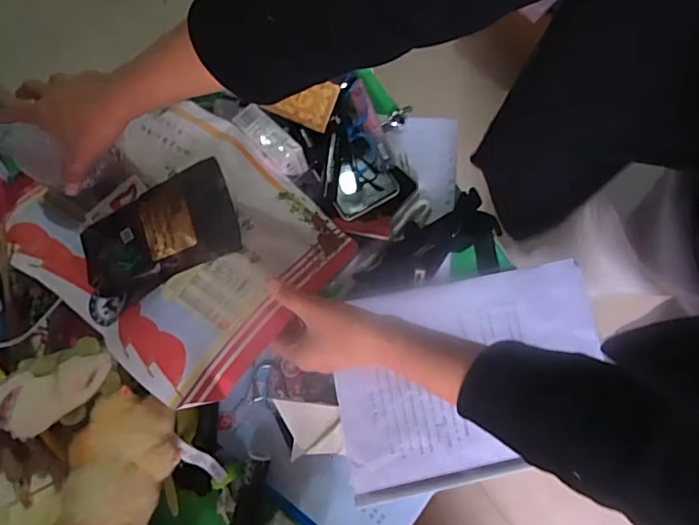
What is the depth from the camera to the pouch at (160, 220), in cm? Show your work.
Edge pixels: (87, 271), (233, 202)
Actual size parallel to the image plane ≈ 15.8 cm
Apparent size = √((233 − 87)² + (271 − 202)²) = 161 px
Focal length ≈ 520 px
Distance = focal length × actual size / apparent size = 520 × 15.8 / 161 = 51.0 cm
